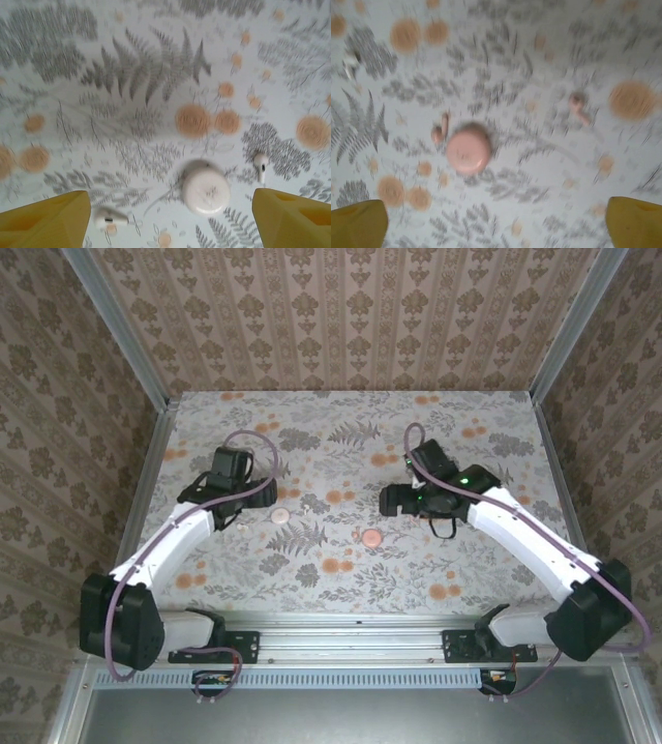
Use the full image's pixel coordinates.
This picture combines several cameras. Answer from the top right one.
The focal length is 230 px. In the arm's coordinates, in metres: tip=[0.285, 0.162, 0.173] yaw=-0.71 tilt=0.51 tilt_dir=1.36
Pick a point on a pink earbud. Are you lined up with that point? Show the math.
Pink earbud: at (440, 131)
Where the gripper would land: (534, 154)
Error right in the image ≈ -0.108 m
Error up in the image ≈ 0.024 m
Image right, in the arm's axes = (cos(yaw), sin(yaw)) = (cos(-0.71), sin(-0.71)) = (0.758, -0.652)
Image up, in the arm's axes = (-sin(yaw), cos(yaw)) = (0.652, 0.758)
Move = error right * image right + error up * image up = -0.108 * (0.758, -0.652) + 0.024 * (0.652, 0.758) = (-0.066, 0.089) m
Goal = tip + move = (0.285, 0.162) + (-0.066, 0.089) = (0.219, 0.251) m
Distance to move = sqrt((-0.066)^2 + 0.089^2) = 0.111 m
Lined up (within 0.02 m)? 0.111 >= 0.02, so no
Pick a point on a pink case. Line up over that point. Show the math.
Pink case: at (468, 150)
Where the gripper would land: (534, 154)
Error right in the image ≈ -0.067 m
Error up in the image ≈ 0.004 m
Image right, in the arm's axes = (cos(yaw), sin(yaw)) = (cos(-0.71), sin(-0.71)) = (0.758, -0.652)
Image up, in the arm's axes = (-sin(yaw), cos(yaw)) = (0.652, 0.758)
Move = error right * image right + error up * image up = -0.067 * (0.758, -0.652) + 0.004 * (0.652, 0.758) = (-0.048, 0.047) m
Goal = tip + move = (0.285, 0.162) + (-0.048, 0.047) = (0.237, 0.209) m
Distance to move = sqrt((-0.048)^2 + 0.047^2) = 0.067 m
Lined up already (within 0.02 m)? 0.067 >= 0.02, so no
